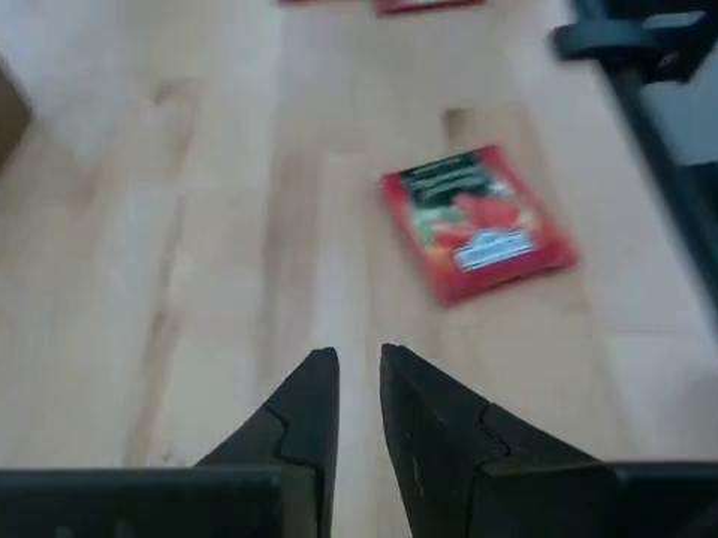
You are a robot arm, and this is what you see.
**Question:** Tool tip moves 0.06 m along its heading. Still short of the red packet at pixel 482,232 afterwards? Reply YES or NO.
**Answer:** YES.

**Question:** lateral offset of the red packet at pixel 482,232 from the gripper fingers? Round it.
**Answer:** 0.07 m right.

